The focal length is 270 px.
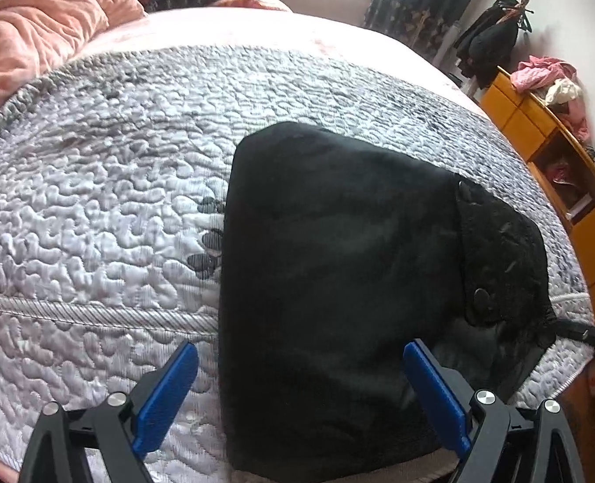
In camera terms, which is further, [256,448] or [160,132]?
[160,132]

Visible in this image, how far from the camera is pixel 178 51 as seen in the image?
0.463 meters

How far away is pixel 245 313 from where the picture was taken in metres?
0.173

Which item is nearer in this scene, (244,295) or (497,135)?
(244,295)

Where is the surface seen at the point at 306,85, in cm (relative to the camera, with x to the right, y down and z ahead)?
(1.5, -28.4, 43.3)

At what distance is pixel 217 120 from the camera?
0.325 m

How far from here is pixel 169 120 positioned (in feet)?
1.016

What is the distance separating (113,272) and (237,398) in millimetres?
154

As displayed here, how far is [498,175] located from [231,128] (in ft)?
1.759

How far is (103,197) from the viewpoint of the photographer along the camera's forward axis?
0.233 m

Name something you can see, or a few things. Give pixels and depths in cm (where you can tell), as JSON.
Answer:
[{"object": "pink blanket", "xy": [23, 33]}, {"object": "yellow cabinet", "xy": [564, 173]}, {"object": "bed", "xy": [95, 212], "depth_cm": 22.3}]

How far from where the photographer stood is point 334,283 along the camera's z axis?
0.593 feet

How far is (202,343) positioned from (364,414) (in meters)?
0.130

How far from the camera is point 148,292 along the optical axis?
19.9 cm

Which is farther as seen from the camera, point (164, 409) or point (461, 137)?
point (461, 137)

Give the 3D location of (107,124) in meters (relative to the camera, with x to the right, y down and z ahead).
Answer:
(-0.267, -0.174, 0.289)

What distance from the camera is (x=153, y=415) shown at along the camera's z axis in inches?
2.53

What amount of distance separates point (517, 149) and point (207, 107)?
7.457 ft
